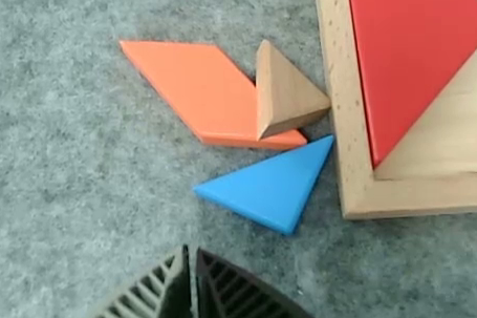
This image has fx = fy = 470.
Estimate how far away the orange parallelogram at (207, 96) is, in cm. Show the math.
Physical span ≈ 2.6 cm
Edges: (183, 121), (238, 67)
Apparent span = √((238 - 183)² + (121 - 67)²) = 77 px
Depth = focal length × physical span / apparent span = 470 × 2.6 / 77 = 15.9 cm
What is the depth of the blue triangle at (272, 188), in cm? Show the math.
Physical span ≈ 2.5 cm
Edges: (262, 161), (289, 234)
Apparent span = √((289 - 262)² + (234 - 161)²) = 78 px
Depth = focal length × physical span / apparent span = 470 × 2.5 / 78 = 15.1 cm
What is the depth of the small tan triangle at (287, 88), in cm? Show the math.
Physical span ≈ 2.1 cm
Edges: (256, 89), (319, 88)
Apparent span = √((319 - 256)² + (89 - 88)²) = 63 px
Depth = focal length × physical span / apparent span = 470 × 2.1 / 63 = 15.7 cm
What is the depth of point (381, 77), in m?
0.150
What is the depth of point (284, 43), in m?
0.170
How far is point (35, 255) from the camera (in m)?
0.158
